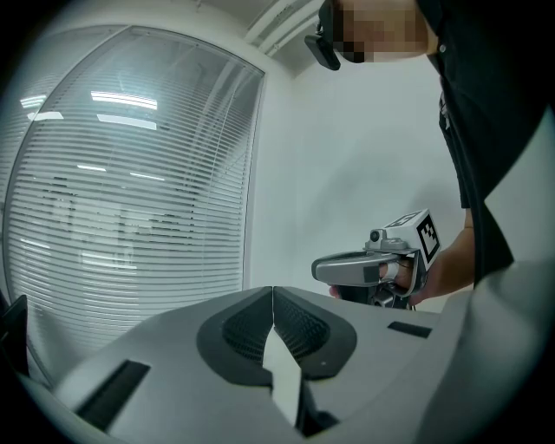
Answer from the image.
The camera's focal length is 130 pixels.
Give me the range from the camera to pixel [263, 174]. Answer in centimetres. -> 60.5 cm
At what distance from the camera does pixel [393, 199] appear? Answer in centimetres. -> 38.3 cm
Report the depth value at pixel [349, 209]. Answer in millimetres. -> 506 mm
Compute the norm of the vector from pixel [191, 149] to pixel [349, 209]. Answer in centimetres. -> 68.5 cm
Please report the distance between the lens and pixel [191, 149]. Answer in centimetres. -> 42.1 cm
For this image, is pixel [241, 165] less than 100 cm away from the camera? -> Yes
